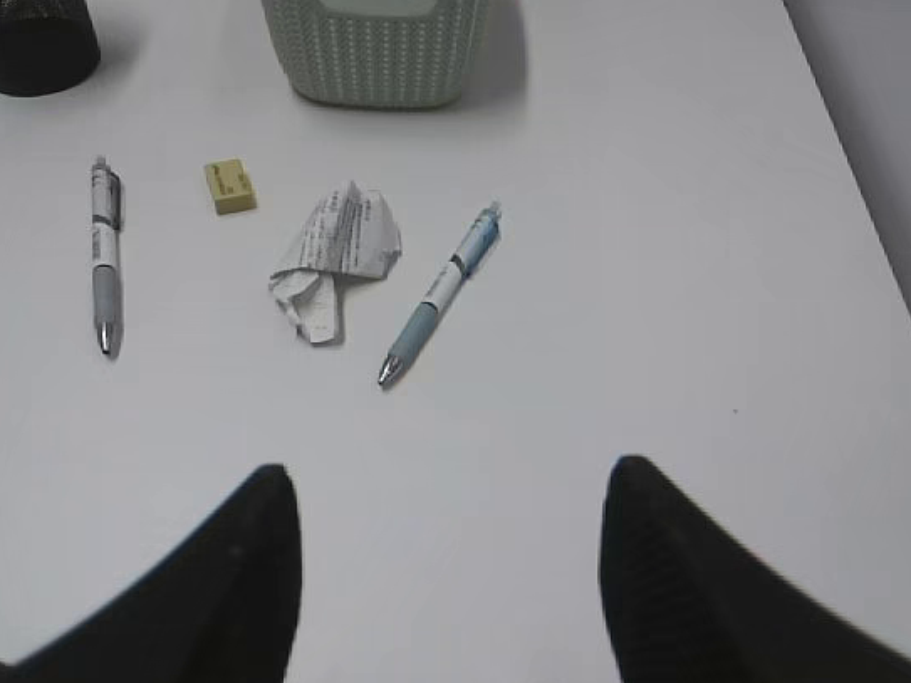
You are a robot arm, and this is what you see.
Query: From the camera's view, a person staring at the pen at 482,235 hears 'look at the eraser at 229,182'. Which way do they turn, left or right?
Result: left
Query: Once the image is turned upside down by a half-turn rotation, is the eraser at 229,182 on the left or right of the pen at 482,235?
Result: right
